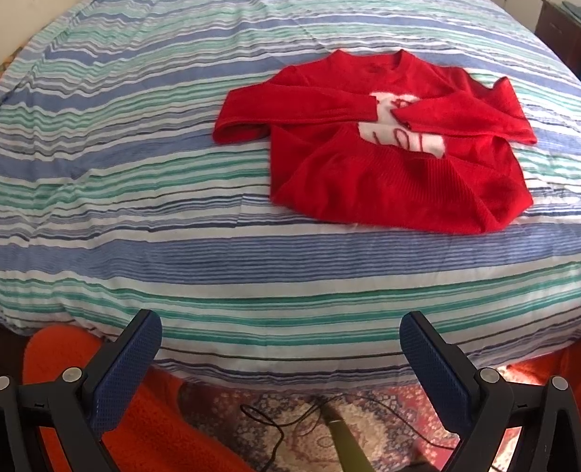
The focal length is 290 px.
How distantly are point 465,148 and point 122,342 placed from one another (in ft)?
1.306

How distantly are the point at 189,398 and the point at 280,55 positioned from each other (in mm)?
784

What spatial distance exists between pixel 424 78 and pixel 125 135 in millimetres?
510

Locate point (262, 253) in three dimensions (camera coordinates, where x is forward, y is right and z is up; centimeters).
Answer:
(28.4, -2.7, -1.8)

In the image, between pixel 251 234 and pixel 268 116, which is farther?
pixel 268 116

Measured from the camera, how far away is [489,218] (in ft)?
0.813

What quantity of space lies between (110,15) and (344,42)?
858 millimetres

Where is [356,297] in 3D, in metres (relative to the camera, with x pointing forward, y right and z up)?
(0.250, 0.058, -0.054)

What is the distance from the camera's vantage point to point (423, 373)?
0.088 metres

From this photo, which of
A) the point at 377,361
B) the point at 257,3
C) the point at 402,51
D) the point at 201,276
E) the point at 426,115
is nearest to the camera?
the point at 377,361

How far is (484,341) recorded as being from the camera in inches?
8.37

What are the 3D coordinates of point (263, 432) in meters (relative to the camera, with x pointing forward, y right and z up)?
(0.559, -0.057, -0.453)

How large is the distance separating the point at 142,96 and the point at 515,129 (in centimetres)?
64.5

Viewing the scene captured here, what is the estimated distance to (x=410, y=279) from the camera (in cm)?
24.9

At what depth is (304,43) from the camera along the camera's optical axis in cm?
48.6

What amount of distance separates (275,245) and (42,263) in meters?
0.328

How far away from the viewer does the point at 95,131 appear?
43.0cm

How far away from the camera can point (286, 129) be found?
357mm

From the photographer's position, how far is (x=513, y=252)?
245 mm

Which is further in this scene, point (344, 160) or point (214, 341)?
point (344, 160)

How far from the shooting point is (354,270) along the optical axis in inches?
10.35

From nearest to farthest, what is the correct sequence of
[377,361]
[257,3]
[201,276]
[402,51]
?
[377,361] → [201,276] → [402,51] → [257,3]

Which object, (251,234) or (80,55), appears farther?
(80,55)
